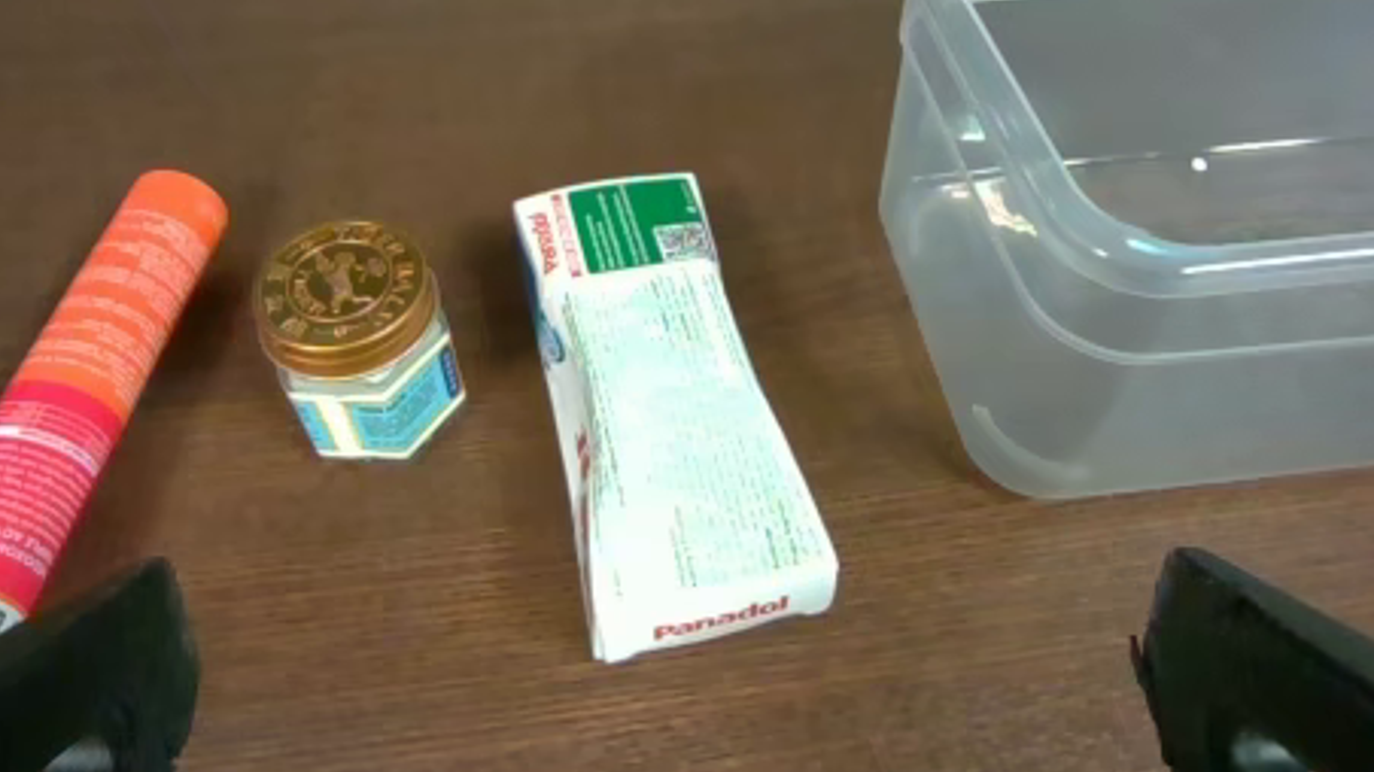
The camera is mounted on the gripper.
What gripper opening do I need for the jar near [354, 332]?
Answer: 3.8 cm
Which one is more in the foreground, the container near [1266, 196] or the jar near [354, 332]?
Answer: The jar
How long is the jar near [354, 332] at its longest point?
Answer: 6.0 cm
